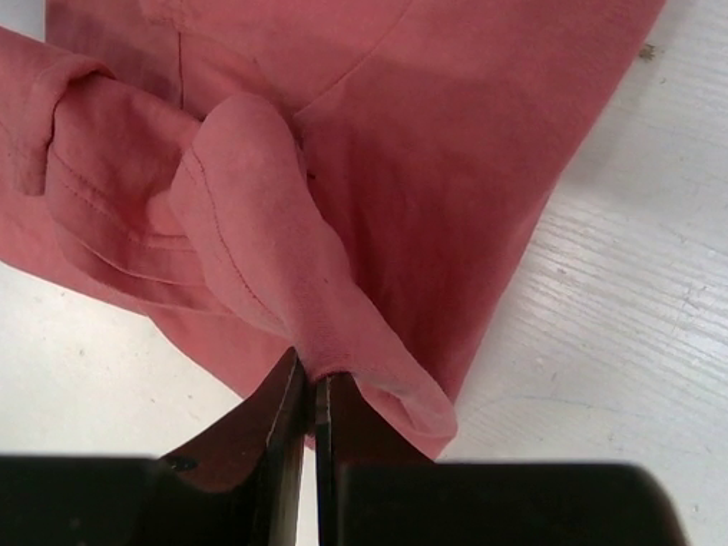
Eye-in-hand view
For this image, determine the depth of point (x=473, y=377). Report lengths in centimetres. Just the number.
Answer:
26
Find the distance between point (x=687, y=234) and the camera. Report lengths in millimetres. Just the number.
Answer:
201
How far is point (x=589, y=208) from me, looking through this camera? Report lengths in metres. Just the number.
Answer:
0.21
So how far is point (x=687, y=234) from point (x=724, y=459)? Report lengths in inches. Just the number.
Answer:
4
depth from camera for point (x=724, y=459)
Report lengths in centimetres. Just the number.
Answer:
22
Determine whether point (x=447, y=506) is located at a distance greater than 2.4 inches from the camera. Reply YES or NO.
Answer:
NO
